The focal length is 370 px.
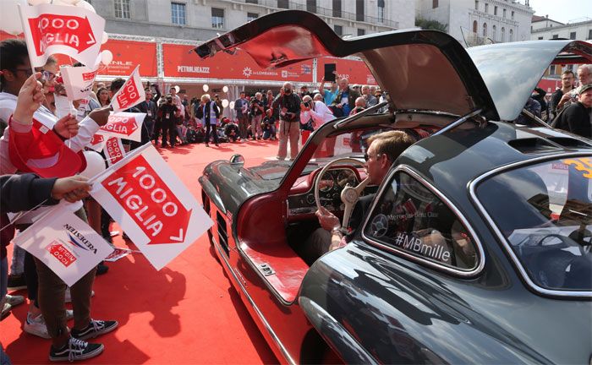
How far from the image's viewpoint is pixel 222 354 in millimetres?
2342

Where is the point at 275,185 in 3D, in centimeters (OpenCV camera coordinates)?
(-17, 2, 305)

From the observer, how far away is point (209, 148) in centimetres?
1188

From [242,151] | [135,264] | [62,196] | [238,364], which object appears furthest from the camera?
[242,151]

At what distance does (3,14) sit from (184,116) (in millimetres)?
11426

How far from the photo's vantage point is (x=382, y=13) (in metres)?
47.6

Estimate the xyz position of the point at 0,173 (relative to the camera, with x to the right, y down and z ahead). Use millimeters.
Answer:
(-1518, -46, 1900)

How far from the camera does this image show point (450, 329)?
1.11 m

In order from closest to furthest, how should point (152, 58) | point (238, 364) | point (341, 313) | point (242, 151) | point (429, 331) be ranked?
point (429, 331) → point (341, 313) → point (238, 364) → point (242, 151) → point (152, 58)

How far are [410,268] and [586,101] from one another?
437 centimetres

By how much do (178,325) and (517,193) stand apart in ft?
7.66

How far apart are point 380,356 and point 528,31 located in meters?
87.7

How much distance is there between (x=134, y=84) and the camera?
286 cm

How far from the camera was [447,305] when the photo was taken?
1.20 metres

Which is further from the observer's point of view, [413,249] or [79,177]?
[79,177]

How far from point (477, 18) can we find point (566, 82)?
2521 inches

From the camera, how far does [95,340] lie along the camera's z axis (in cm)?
251

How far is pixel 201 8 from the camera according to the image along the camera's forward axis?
34.1m

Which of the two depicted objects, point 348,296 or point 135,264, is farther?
point 135,264

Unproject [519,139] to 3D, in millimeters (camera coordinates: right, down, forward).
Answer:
(929, -177, 1537)

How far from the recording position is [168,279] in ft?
11.0

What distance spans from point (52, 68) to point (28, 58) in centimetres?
72

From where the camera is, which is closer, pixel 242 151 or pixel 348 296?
pixel 348 296
